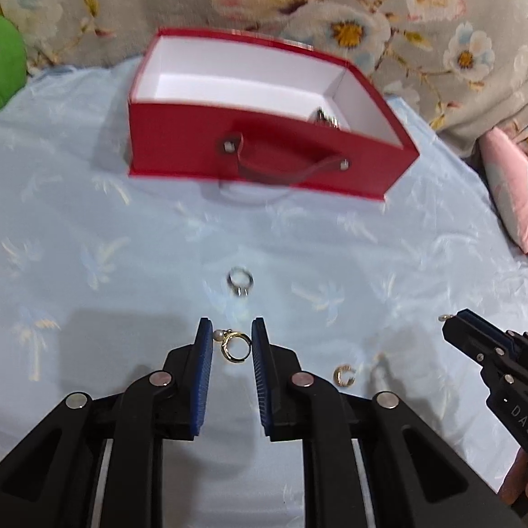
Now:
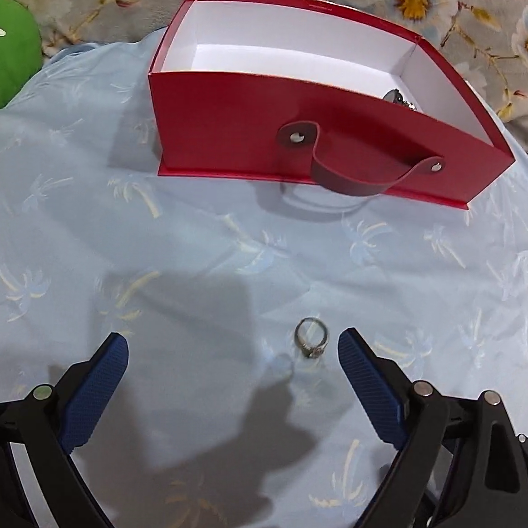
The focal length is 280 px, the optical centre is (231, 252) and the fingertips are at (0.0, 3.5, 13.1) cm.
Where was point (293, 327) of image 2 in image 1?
[226, 275]
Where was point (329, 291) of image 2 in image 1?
[254, 253]
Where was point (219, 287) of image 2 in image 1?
[172, 249]
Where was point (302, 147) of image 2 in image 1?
[232, 153]
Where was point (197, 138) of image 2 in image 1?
[158, 148]
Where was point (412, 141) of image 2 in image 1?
[321, 146]
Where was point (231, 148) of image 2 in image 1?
[182, 155]
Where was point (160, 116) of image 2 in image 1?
[133, 132]
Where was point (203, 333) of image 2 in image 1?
[161, 278]
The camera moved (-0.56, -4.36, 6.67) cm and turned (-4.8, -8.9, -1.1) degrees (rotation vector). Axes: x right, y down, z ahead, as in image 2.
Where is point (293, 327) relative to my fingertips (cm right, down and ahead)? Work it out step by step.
Match in image 1: (226, 275)
Lens distortion: small
Corrected for the turn = (226, 275) rotated by (4.8, 8.9, 1.1) degrees = (269, 252)
Parallax in y = 252 - 327 = -75 px
Pixels from centre = 252 - 252 = 0 px
Depth = (focal length * move down - pixels from centre * move ahead) / parallax = (280 * (-4.36) - 0 * 6.67) / (-75) = (-1220.8 - 0) / (-75) = -1220.8 / (-75) = 16.3 cm
Right of the camera: about 3.8 cm
Down from the camera: about 4.6 cm
Offset = (right, down, depth) - fingertips = (3.8, 4.6, 16.3) - (0.0, 3.5, 13.1) = (3.8, 1.1, 3.2) cm
Between the fingers? no
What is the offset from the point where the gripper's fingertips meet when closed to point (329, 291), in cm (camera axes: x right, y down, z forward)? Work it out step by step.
Match in image 1: (254, 253)
Lens distortion: small
Corrected for the turn = (254, 253) rotated by (4.8, 8.9, 1.1) degrees = (299, 230)
Parallax in y = 230 - 291 = -61 px
Pixels from centre = 230 - 252 = -22 px
Depth = (focal length * move down - pixels from centre * move ahead) / parallax = (280 * (-4.36) - (-22) * 6.67) / (-61) = (-1220.8 - (-146.74)) / (-61) = -1074.06 / (-61) = 17.6 cm
Right of the camera: about 6.5 cm
Down from the camera: about 2.5 cm
Offset = (right, down, depth) - fingertips = (6.5, 2.5, 17.6) - (0.0, 3.5, 13.1) = (6.5, -1.0, 4.5) cm
Between the fingers? no
